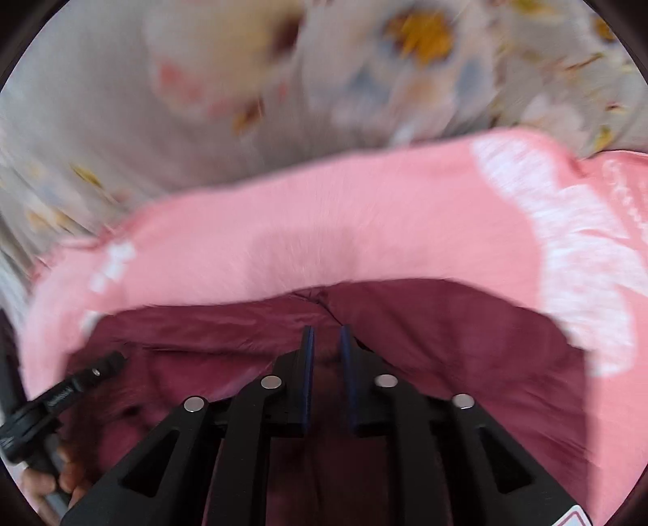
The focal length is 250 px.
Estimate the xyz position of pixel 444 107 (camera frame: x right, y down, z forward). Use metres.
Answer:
(0.128, -0.178, 0.206)

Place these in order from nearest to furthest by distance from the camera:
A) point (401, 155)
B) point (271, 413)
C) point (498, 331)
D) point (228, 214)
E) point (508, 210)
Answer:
point (271, 413), point (498, 331), point (508, 210), point (401, 155), point (228, 214)

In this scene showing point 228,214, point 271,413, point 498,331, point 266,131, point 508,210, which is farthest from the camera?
point 266,131

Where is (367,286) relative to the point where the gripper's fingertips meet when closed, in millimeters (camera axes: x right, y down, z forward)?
(23, -28, 16)

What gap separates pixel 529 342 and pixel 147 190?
45.0 cm

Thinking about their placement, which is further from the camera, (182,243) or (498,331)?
(182,243)

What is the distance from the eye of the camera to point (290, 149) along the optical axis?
266 mm

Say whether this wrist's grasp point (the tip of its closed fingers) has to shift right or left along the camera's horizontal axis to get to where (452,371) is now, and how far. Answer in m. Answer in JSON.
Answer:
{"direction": "right", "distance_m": 0.059}

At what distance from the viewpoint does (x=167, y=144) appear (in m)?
0.24

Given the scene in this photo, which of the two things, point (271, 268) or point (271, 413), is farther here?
point (271, 268)

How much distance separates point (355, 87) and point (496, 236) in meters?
0.19

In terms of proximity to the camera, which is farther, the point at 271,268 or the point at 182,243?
the point at 182,243

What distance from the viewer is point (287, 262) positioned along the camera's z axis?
178mm

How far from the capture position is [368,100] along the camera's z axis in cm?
21.1

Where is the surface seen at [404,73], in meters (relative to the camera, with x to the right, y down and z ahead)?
(0.076, -0.191, 0.176)

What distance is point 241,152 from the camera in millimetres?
267

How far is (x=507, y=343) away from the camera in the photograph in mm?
100

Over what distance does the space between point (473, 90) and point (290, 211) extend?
0.24m

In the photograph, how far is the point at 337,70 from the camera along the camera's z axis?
0.18m

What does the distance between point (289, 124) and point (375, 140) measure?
9.6 centimetres

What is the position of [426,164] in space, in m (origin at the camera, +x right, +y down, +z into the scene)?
(0.082, -0.089, 0.181)

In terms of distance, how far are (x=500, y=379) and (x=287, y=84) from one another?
11.09 inches

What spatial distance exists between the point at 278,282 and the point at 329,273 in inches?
1.45

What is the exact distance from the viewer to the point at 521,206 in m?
0.14

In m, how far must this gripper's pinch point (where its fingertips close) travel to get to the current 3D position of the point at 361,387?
0.05

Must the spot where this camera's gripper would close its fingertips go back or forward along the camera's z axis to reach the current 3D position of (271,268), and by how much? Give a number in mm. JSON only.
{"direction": "forward", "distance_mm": 50}

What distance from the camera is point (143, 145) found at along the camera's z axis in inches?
9.05
